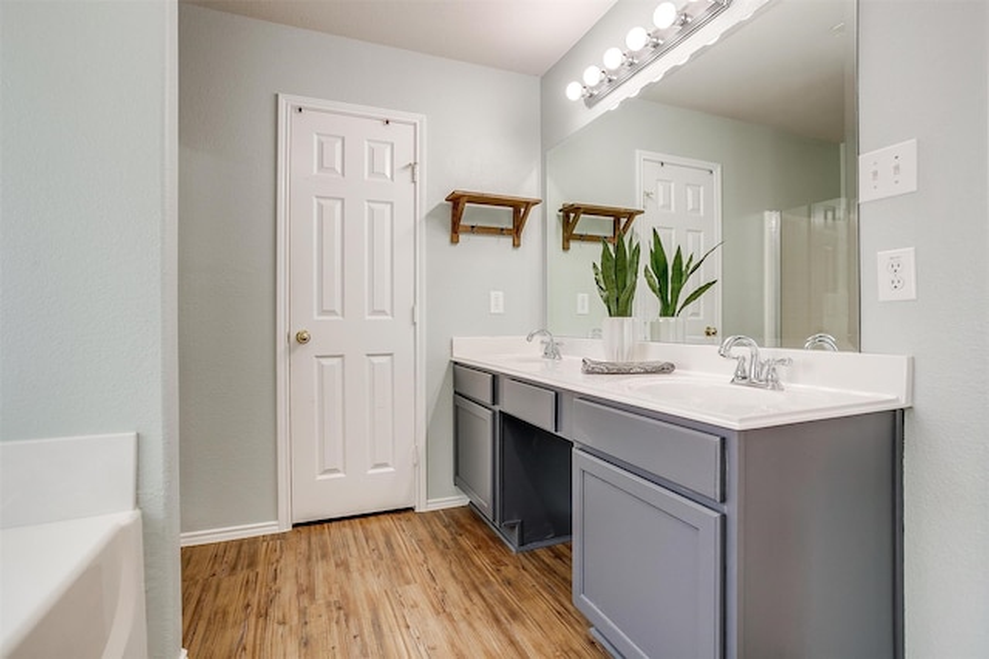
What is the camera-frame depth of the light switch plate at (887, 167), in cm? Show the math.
Edge pixels: (915, 139), (859, 202)
Real span across the line of sight: about 19.7 cm
Span in the image = sqrt((915 - 859)^2 + (202 - 139)^2) = 84 px
Focal length: about 500 px
Distance = focal length * real span / span in the image = 500 * 19.7 / 84 = 117.3 cm
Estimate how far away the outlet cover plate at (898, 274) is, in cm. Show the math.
Edge pixels: (896, 249), (896, 301)
Real span across the line of sight: about 12.1 cm
Span in the image = 301 - 249 = 52 px
Distance = focal length * real span / span in the image = 500 * 12.1 / 52 = 116.3 cm
